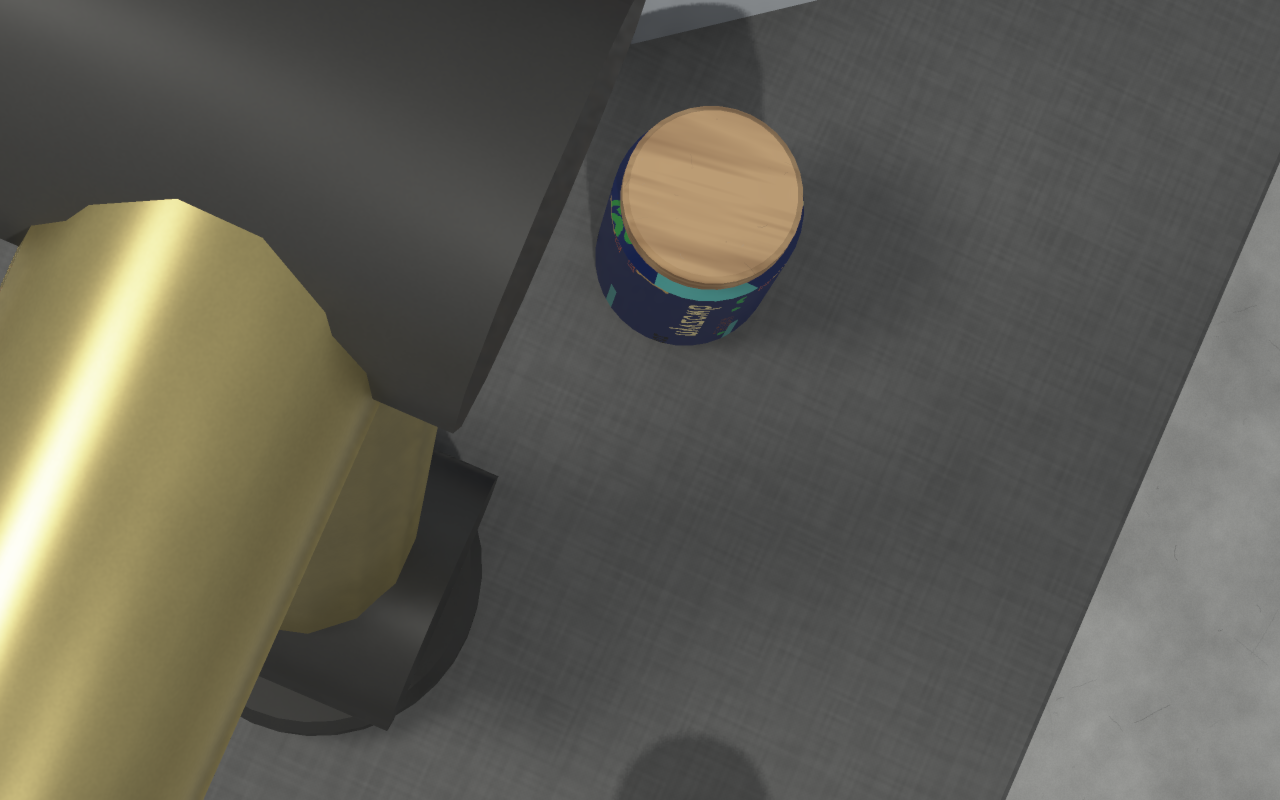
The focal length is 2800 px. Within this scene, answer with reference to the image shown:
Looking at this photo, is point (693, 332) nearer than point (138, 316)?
No

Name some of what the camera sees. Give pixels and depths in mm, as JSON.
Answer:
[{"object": "jar", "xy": [698, 225], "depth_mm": 928}]

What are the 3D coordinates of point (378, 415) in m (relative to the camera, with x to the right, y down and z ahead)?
(-0.056, 0.003, 0.601)

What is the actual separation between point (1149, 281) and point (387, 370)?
63.1 cm

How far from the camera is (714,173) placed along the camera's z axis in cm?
93.1

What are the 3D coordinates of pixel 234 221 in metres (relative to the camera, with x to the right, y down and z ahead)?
(-0.066, -0.029, 0.459)

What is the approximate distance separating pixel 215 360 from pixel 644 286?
505 mm

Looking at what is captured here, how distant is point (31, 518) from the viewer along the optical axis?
0.455 m

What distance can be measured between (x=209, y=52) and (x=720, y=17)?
0.616 metres

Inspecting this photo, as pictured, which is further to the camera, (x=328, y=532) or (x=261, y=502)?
(x=328, y=532)

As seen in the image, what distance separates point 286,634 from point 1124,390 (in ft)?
1.158

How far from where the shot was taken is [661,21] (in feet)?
3.394

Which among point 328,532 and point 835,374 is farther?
point 835,374

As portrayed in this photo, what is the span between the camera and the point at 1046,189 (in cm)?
106.0

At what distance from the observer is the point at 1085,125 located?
1.064 m

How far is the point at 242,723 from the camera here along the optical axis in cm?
100.8

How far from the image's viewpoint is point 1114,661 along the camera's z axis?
189.3 centimetres

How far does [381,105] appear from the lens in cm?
45.1
